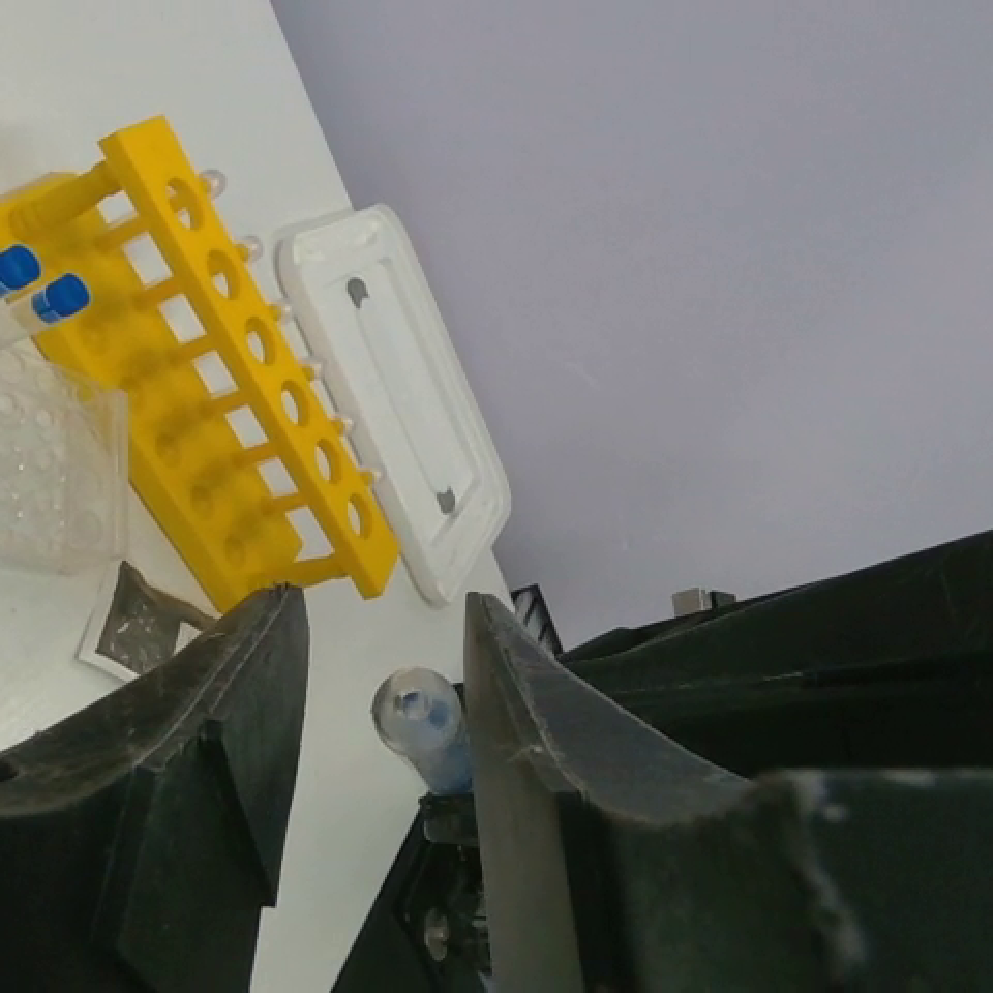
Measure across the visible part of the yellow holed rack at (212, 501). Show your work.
Physical size ~ 21.6 cm
Edges: (61, 174), (325, 578)
Size in pixels = sqrt((325 - 61)**2 + (578 - 174)**2) = 483 px
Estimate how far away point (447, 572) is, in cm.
69.2
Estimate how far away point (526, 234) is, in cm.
75.8
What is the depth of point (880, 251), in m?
0.69
